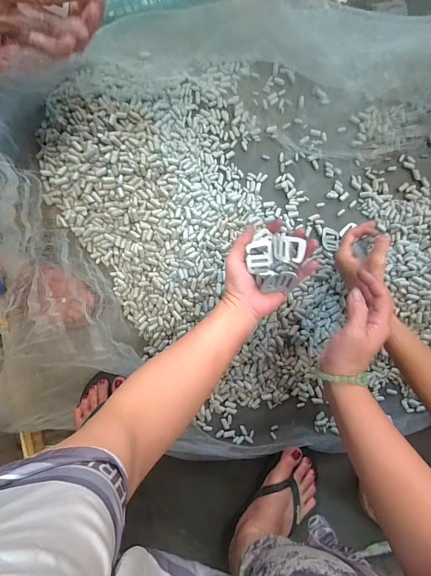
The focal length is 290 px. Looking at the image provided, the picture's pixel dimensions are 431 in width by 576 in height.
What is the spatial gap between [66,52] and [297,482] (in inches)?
26.12

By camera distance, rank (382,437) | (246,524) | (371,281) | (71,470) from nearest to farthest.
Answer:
1. (71,470)
2. (382,437)
3. (371,281)
4. (246,524)

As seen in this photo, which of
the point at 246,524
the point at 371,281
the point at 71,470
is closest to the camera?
the point at 71,470

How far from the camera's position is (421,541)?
0.865 ft

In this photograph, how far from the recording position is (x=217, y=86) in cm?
51.6

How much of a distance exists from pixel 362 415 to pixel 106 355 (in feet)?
1.16

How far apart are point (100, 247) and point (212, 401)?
33.7cm

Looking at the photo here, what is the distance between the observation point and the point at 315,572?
253mm

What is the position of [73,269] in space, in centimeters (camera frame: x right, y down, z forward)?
(-22.9, -3.0, 46.7)

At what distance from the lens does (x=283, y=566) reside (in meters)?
0.28

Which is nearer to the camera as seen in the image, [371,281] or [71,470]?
[71,470]

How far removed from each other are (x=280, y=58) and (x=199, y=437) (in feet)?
2.22

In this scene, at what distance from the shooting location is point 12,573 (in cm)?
12.0

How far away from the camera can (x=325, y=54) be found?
0.49 meters

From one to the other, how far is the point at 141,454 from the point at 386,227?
52.5 cm

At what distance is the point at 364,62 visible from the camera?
489mm

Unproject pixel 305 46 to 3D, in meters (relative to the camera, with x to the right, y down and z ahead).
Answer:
(0.154, -0.415, 0.497)

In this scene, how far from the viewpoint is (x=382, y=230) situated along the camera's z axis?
1.718 feet

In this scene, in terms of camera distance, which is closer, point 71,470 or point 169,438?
point 71,470

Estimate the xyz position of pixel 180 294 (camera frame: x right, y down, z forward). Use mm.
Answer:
(-59, 11, 490)

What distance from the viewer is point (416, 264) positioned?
485 millimetres

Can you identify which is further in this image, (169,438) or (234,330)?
(234,330)

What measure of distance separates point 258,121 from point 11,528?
22.91 inches
